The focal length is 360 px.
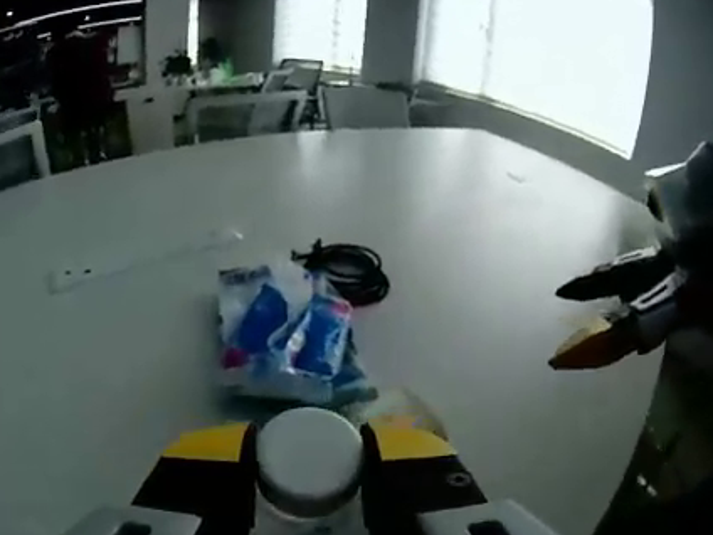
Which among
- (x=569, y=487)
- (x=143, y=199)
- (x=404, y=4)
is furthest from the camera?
(x=404, y=4)

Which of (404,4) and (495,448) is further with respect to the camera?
(404,4)

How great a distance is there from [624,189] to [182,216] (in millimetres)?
2224

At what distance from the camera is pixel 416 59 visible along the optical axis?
250.8cm

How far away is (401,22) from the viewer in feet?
7.99

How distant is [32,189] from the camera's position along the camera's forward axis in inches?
25.50

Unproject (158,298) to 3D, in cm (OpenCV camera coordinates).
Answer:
(-24.0, 4.0, 38.8)

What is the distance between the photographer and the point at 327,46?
332.0cm

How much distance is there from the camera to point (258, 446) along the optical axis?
3.60 inches

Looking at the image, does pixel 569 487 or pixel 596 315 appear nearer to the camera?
pixel 569 487

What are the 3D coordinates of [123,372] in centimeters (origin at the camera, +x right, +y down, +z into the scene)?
(-23.3, 11.0, 29.5)

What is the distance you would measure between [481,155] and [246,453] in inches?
40.53

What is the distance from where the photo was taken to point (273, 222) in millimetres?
550

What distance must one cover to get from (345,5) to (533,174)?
315.0 cm

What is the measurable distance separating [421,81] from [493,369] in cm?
282.3

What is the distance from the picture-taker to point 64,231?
19.26 inches

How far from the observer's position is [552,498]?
0.739 feet
